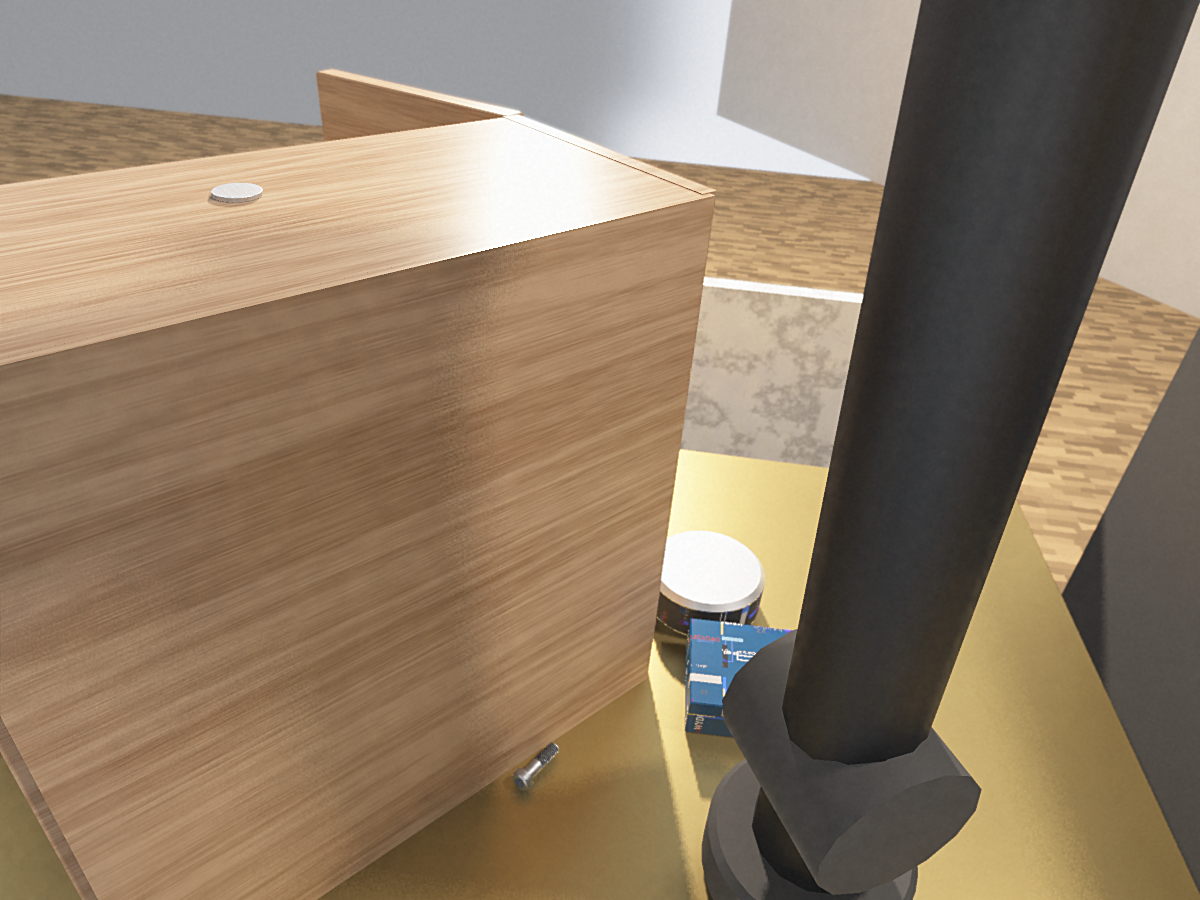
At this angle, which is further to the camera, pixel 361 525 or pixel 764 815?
pixel 764 815

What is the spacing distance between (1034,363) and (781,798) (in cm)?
23.2

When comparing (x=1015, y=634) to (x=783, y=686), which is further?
(x=1015, y=634)

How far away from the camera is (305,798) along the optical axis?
39.0 cm

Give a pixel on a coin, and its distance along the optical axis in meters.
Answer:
(237,192), 0.339 meters

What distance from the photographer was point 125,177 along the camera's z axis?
0.351 meters

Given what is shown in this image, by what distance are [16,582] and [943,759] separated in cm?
35.2

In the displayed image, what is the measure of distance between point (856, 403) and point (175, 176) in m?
0.293

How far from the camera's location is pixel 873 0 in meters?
4.342

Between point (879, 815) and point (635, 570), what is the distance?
0.189 m

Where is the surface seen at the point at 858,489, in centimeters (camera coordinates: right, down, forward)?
(8.9, 1.4, 28.9)

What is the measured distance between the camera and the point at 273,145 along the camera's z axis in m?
4.463

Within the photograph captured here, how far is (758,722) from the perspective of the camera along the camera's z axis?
1.305 feet

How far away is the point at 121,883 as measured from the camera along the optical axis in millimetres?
339

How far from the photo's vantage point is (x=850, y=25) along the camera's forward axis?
450.9 centimetres

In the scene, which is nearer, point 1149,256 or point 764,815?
point 764,815

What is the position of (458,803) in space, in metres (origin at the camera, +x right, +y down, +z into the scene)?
(-0.081, 0.202, 0.482)

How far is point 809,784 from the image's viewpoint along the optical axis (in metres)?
0.366
